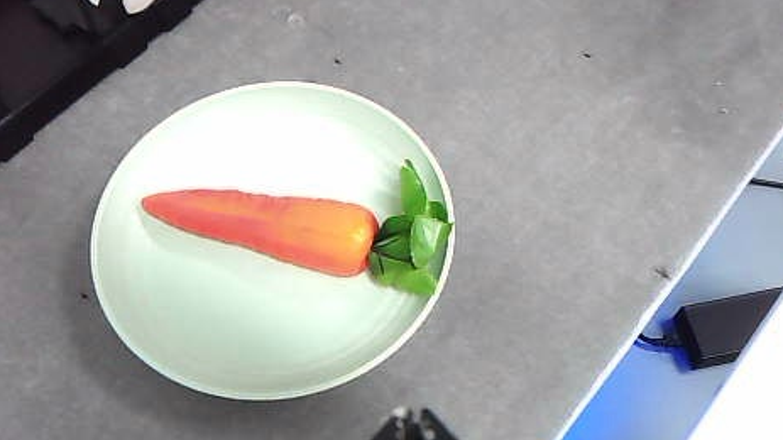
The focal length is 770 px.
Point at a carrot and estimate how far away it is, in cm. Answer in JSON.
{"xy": [312, 232], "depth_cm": 42.0}
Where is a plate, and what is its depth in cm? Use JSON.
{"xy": [237, 322], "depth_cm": 42.9}
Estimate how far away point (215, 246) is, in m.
0.45
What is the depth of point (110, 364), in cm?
42.2
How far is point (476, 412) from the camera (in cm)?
41.2
